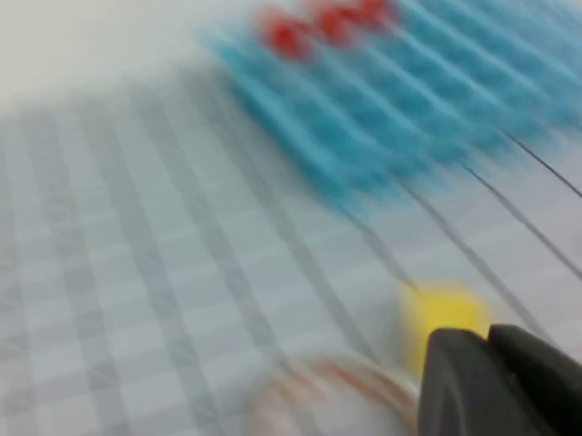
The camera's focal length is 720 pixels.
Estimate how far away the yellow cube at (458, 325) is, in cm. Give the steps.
True span ≈ 4.0 cm
Edges: (406, 332), (490, 322)
Apparent span = √((490 − 406)² + (332 − 322)²) = 85 px
Distance from the camera = focal length × true span ÷ apparent span = 720 × 4.0 ÷ 85 = 33.9 cm
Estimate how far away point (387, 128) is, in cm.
48.2
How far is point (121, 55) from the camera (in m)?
0.649
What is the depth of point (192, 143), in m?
0.571
